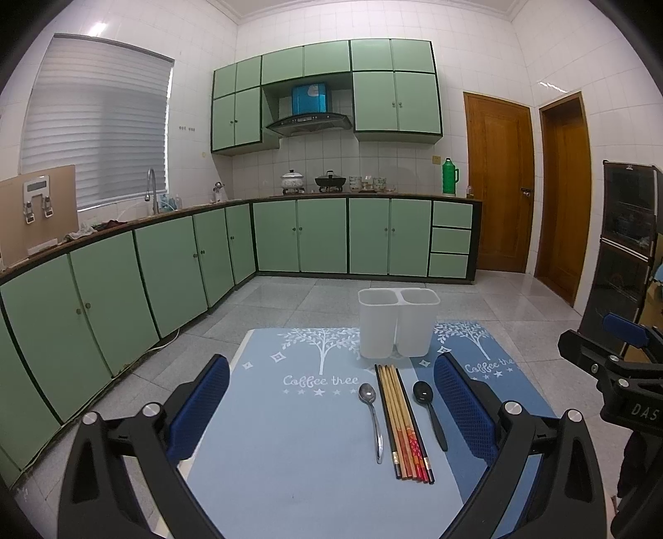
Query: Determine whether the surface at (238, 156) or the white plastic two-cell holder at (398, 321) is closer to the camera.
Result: That's the white plastic two-cell holder at (398, 321).
